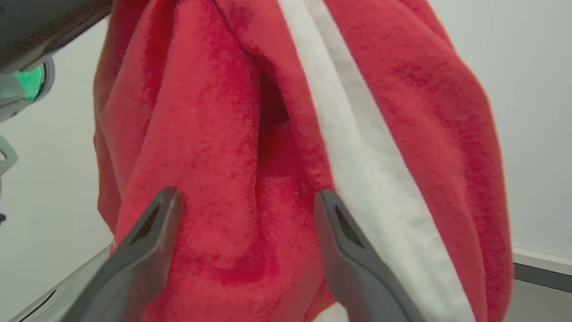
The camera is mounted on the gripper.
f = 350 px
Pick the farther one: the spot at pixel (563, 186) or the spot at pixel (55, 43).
the spot at pixel (563, 186)

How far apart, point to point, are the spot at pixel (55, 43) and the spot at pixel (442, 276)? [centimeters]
roughly 13.5 cm

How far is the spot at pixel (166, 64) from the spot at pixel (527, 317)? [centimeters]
roughly 73.0 cm

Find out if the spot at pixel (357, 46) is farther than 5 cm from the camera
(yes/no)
yes

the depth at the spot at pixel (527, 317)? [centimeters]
roughly 59.9 cm

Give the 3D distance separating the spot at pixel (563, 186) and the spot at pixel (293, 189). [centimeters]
roughly 64.2 cm

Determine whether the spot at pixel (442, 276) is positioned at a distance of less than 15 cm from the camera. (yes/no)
yes

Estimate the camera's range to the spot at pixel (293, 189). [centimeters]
roughly 11.0 cm

